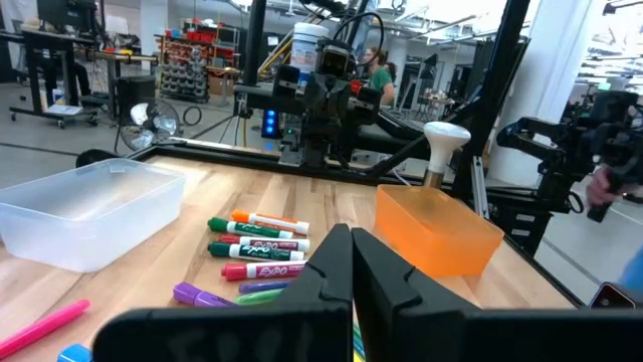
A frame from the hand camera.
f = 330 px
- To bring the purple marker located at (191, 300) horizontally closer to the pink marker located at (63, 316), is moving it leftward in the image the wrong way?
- no
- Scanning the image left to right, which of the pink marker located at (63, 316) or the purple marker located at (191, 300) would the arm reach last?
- the purple marker
